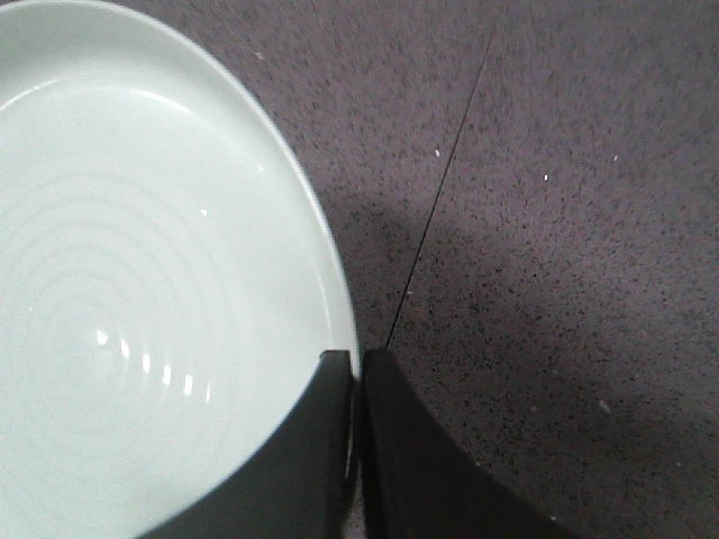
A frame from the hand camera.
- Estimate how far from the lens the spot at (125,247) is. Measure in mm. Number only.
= 150
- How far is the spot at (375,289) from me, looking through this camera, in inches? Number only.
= 13
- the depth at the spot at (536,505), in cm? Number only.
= 29
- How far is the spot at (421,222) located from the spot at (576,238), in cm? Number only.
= 9
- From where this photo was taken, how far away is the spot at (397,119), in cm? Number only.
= 37
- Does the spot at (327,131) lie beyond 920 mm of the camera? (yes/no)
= no
